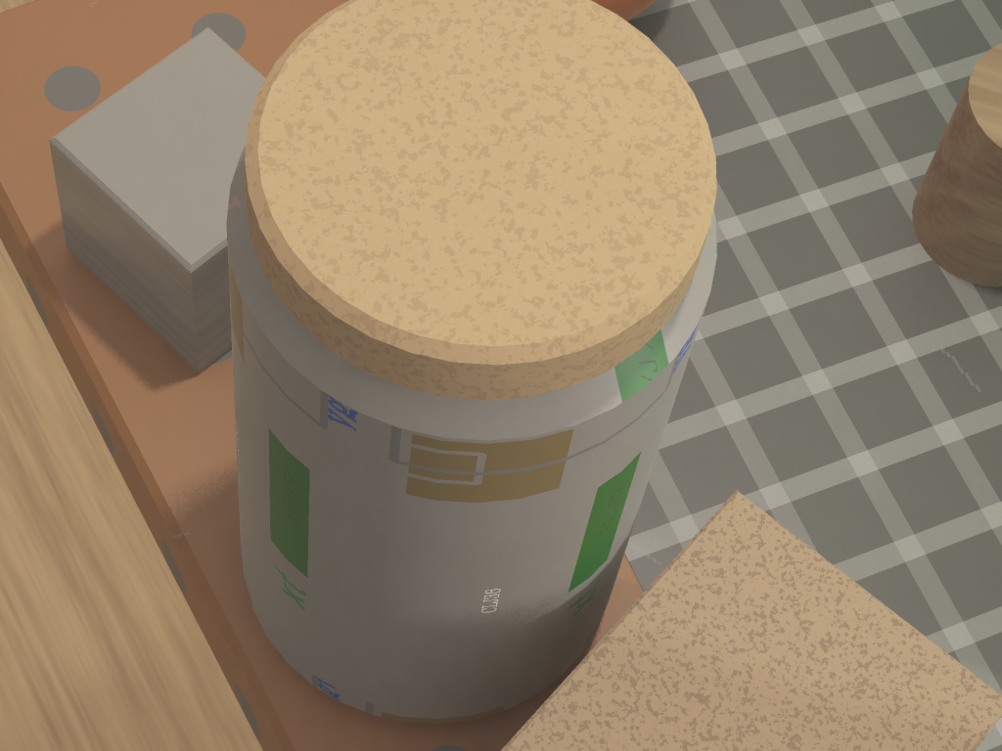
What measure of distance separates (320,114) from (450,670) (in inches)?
5.04

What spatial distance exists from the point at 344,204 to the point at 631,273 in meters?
0.04

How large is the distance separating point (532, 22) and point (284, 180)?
0.05 metres

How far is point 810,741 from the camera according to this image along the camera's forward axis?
0.39m

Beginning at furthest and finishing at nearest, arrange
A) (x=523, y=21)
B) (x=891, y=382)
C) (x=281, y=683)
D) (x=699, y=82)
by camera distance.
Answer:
(x=699, y=82) > (x=891, y=382) > (x=281, y=683) > (x=523, y=21)

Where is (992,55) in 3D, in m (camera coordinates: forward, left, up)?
(0.483, -0.109, 0.071)

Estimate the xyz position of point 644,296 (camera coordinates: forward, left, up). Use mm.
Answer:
(324, -21, 12)

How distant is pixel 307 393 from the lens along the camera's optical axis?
0.34 metres

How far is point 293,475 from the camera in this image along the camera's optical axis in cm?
36.9

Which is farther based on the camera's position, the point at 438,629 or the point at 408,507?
the point at 438,629

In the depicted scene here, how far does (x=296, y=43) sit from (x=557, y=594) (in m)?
0.12

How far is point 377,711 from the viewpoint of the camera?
0.44m

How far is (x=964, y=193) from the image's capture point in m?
0.49

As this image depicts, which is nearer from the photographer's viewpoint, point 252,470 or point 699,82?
point 252,470

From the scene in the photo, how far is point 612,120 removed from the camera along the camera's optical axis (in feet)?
1.11

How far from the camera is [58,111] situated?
51.4 centimetres

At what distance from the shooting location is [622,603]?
0.47m
